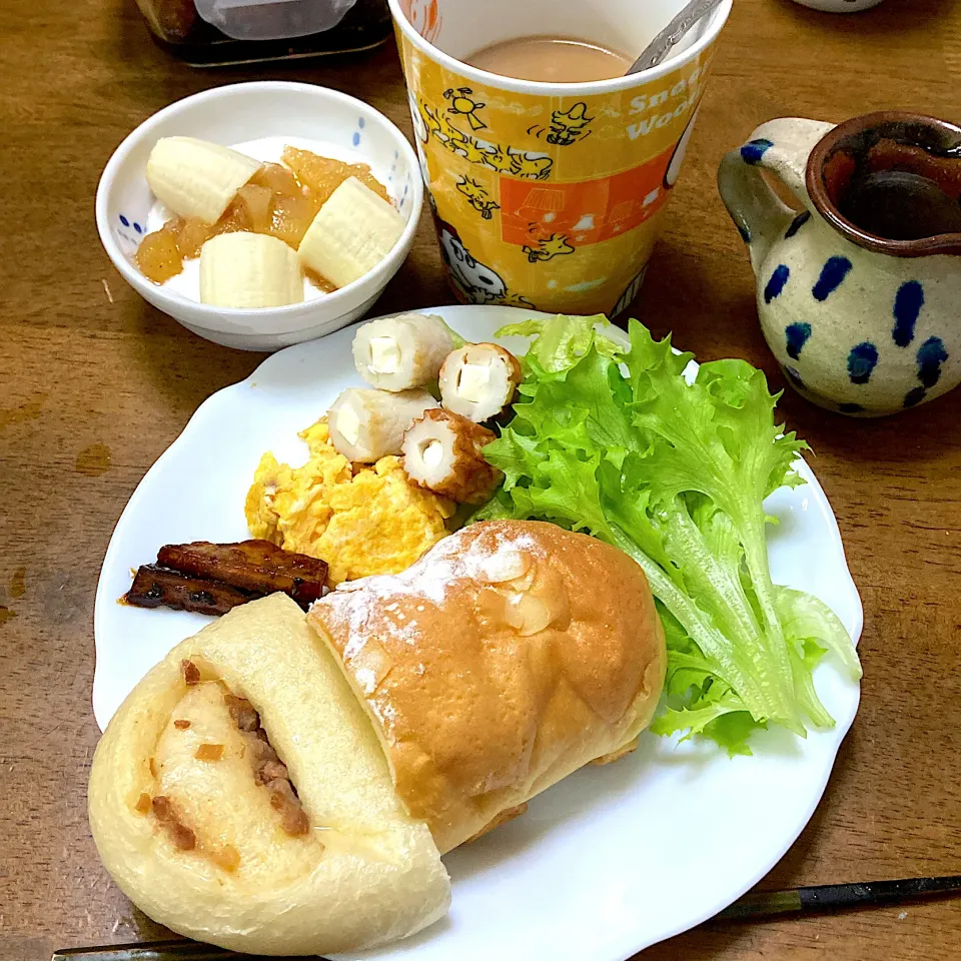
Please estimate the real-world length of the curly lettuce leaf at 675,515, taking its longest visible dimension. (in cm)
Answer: 14.9 cm
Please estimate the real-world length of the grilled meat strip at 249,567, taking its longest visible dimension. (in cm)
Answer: 5.2 cm
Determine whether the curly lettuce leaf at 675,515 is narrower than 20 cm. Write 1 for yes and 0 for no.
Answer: 1
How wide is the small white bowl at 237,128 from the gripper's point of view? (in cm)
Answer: 11.7 cm
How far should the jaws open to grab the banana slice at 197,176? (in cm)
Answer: 2.7 cm
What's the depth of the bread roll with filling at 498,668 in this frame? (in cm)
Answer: 37.4 cm
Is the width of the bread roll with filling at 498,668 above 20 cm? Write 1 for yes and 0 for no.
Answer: 0
